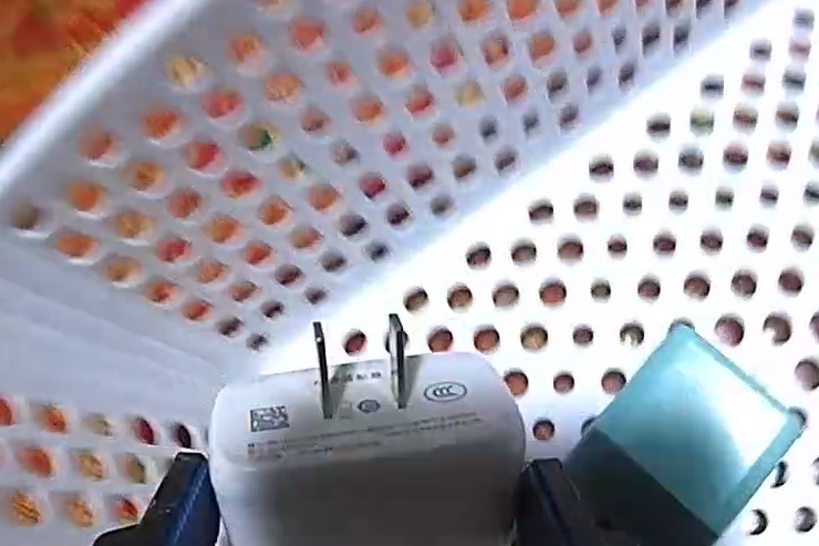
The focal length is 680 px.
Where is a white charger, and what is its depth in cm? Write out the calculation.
Position in the image: (363, 484)
Opposite edges: (222, 517), (524, 448)
Apparent size = √((524 − 222)² + (517 − 448)²) = 310 px
Actual size ≈ 5.0 cm
Depth = focal length × actual size / apparent size = 680 × 5.0 / 310 = 11.0 cm
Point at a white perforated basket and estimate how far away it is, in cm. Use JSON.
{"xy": [726, 13], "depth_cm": 20.8}
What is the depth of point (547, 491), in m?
0.10
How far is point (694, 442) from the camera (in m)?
0.15
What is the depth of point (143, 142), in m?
0.15
